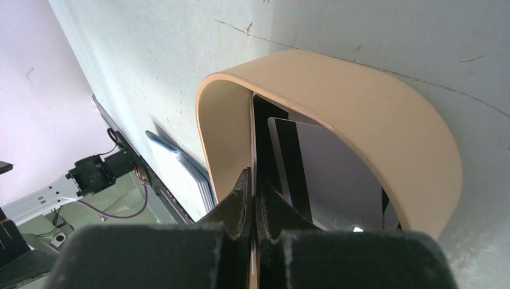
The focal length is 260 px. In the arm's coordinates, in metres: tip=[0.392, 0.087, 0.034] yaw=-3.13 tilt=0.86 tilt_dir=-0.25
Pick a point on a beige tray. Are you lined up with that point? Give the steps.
Beige tray: at (374, 111)
Going straight down, the gripper lands at: (283, 155)
Error right in the picture ≈ 0.055 m
Error up in the picture ≈ 0.069 m
Picture right, in the arm's axes = (cos(yaw), sin(yaw)) = (cos(-3.13), sin(-3.13)) = (-1.000, -0.012)
Picture up, in the arm's axes = (-sin(yaw), cos(yaw)) = (0.012, -1.000)
Move = error right * picture right + error up * picture up = 0.055 * (-1.000, -0.012) + 0.069 * (0.012, -1.000) = (-0.054, -0.070) m
New position = tip + move = (0.392, 0.087) + (-0.054, -0.070) = (0.338, 0.017) m
Length of the move = sqrt((-0.054)^2 + (-0.070)^2) = 0.088 m
Lined up (within 0.02 m)? 0.088 >= 0.02, so no
